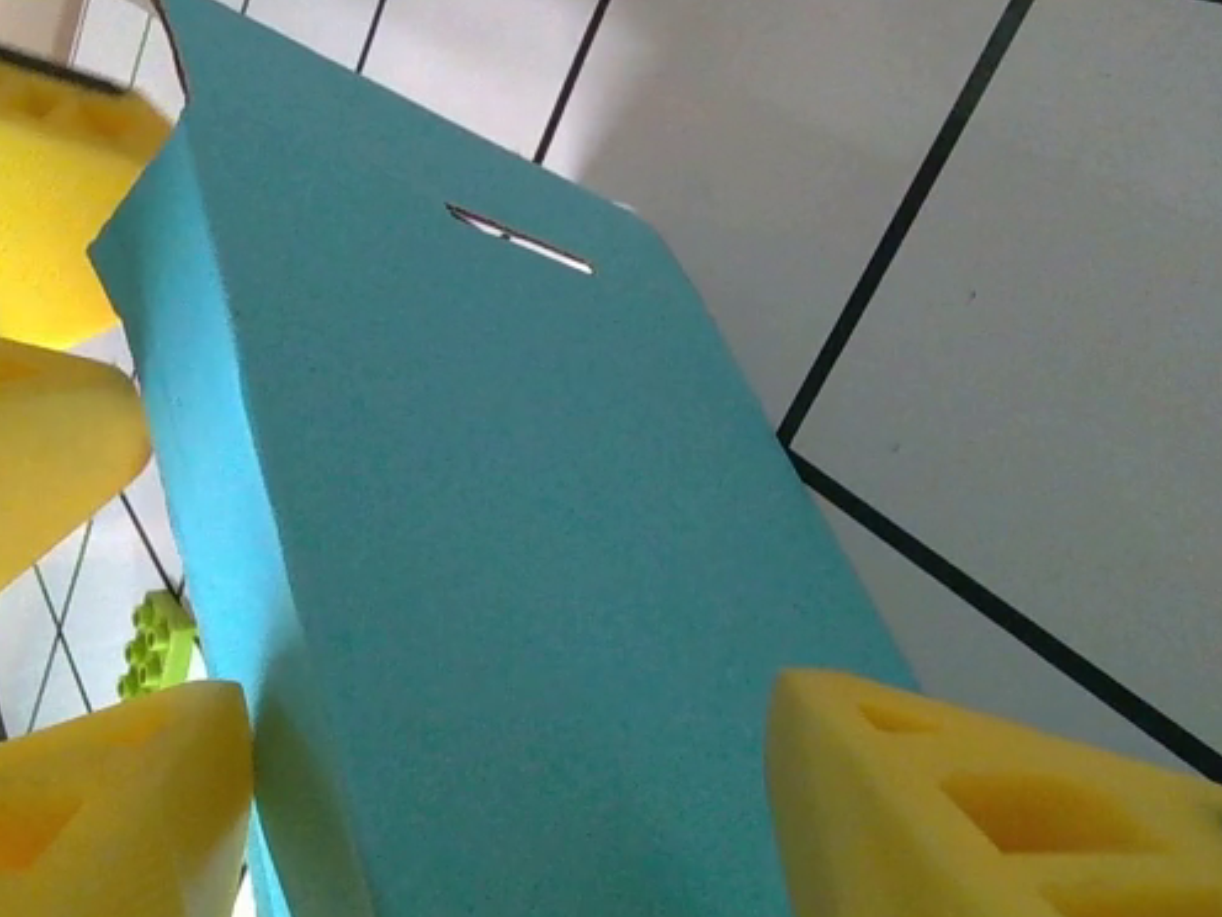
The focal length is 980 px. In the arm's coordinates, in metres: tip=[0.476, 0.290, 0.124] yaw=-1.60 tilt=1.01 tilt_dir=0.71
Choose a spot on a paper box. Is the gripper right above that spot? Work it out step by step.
Paper box: pixel (511, 553)
Going straight down, the gripper lands at: (506, 727)
Gap right in the picture ≈ -0.008 m
Gap up in the picture ≈ 0.017 m
Picture right, in the arm's axes = (cos(yaw), sin(yaw)) = (cos(-1.60), sin(-1.60)) = (-0.029, -1.000)
Picture up, in the arm's axes = (-sin(yaw), cos(yaw)) = (1.000, -0.029)
Move = gap right · picture right + gap up · picture up = -0.008 · (-0.029, -1.000) + 0.017 · (1.000, -0.029) = (0.017, 0.008) m
Target = tip + move = (0.476, 0.290) + (0.017, 0.008) = (0.493, 0.298) m
Length of the move = √(0.017² + 0.008²) = 0.019 m
Lined up (within 0.02 m)? 0.019 < 0.02, so yes
